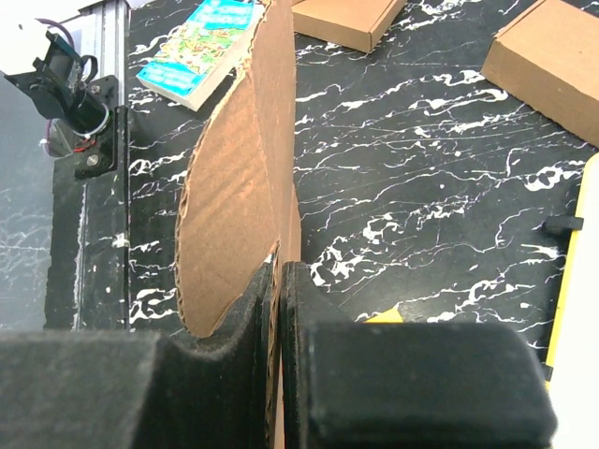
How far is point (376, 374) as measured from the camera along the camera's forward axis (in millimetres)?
37

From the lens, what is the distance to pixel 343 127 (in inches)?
19.55

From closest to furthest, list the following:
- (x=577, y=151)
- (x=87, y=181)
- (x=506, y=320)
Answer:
(x=506, y=320), (x=577, y=151), (x=87, y=181)

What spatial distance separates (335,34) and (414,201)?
288mm

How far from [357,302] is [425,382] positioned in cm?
38.0

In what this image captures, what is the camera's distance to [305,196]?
1.541ft

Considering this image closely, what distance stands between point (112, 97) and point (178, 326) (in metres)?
0.42

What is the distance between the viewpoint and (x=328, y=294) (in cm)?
41.7

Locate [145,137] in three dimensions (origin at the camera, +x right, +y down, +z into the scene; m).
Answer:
(-0.240, -0.140, 0.569)

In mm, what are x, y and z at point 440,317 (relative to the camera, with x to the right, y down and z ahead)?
(146, 94, 383)

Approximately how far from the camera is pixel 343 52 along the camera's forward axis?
0.55m

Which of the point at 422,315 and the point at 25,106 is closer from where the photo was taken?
the point at 422,315

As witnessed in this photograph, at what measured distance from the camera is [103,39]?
27.20 inches

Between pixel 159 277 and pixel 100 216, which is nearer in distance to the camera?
pixel 159 277

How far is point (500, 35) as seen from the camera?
436 mm

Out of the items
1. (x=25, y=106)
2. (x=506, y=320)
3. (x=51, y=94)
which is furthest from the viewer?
(x=25, y=106)

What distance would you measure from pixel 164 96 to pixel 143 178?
5.89 inches

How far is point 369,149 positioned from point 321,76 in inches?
5.82

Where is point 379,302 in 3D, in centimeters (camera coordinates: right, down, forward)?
(8.7, 8.2, 40.2)

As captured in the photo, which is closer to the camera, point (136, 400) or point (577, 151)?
point (136, 400)

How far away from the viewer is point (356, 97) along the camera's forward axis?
51.0 centimetres

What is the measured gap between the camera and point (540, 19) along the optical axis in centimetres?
43.3

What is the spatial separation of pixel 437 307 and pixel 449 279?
34 mm
